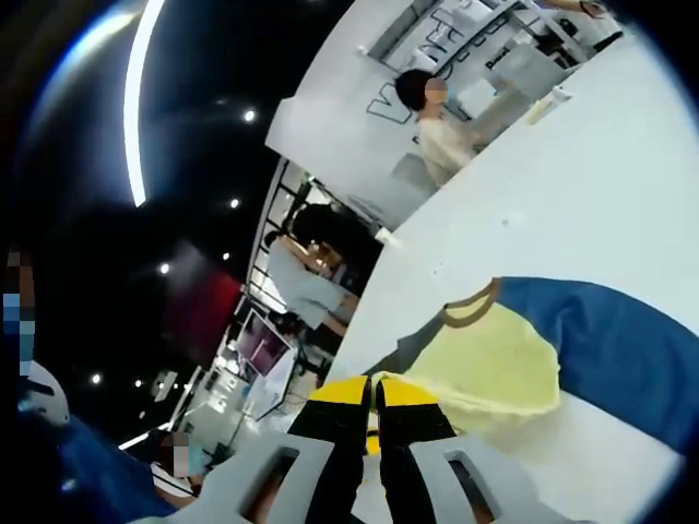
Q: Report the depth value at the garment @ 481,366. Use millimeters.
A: Roughly 287 millimeters.
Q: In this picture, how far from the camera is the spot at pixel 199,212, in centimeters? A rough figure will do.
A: The depth is 283 centimeters.
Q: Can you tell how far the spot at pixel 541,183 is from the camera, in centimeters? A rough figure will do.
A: It's roughly 37 centimeters from the lens.
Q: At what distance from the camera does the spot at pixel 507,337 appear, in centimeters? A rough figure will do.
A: Estimated at 27 centimeters.
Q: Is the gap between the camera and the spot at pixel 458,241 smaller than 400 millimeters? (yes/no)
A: No
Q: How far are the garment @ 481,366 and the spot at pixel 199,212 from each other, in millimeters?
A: My estimate is 3846 millimeters.
